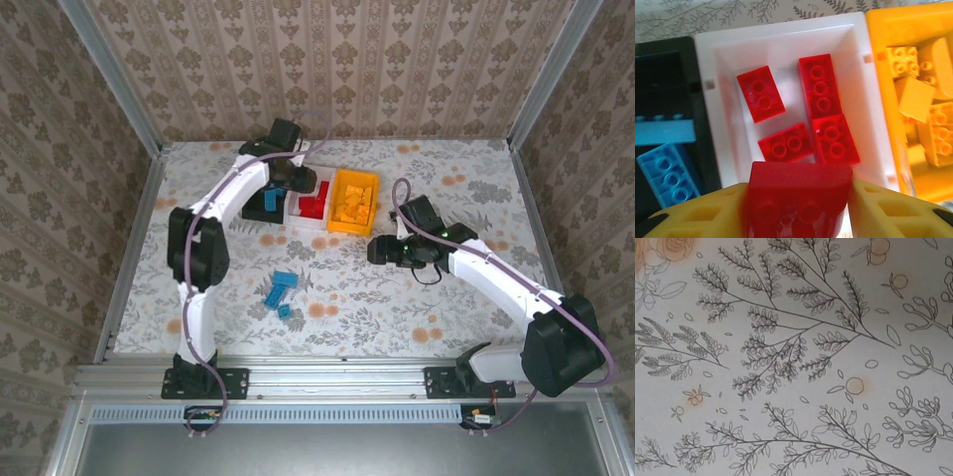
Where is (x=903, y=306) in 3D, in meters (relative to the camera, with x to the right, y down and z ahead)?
(0.052, -0.024, 0.188)

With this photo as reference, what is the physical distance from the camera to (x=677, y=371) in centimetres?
23.0

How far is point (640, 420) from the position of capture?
239 millimetres

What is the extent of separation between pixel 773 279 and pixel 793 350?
4.1cm

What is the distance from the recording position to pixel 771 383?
0.689ft

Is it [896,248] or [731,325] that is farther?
[731,325]

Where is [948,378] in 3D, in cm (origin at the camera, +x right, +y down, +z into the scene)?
(7.2, 1.0, 18.1)

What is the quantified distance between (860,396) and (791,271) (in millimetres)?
76

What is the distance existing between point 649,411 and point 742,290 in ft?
0.327

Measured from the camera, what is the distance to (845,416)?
19.7 centimetres

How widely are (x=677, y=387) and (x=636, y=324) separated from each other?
5.1 cm

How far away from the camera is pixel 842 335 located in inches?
7.78

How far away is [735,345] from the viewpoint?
21.7 cm

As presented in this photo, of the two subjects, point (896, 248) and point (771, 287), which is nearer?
point (896, 248)

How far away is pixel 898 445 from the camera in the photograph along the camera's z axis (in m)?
0.188

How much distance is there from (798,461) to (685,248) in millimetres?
142

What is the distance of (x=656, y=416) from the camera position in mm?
235

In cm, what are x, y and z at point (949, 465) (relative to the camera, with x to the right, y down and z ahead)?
(7.3, 5.2, 18.0)

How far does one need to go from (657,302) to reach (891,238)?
141mm

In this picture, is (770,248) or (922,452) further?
(770,248)

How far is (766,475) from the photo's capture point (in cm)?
21.0
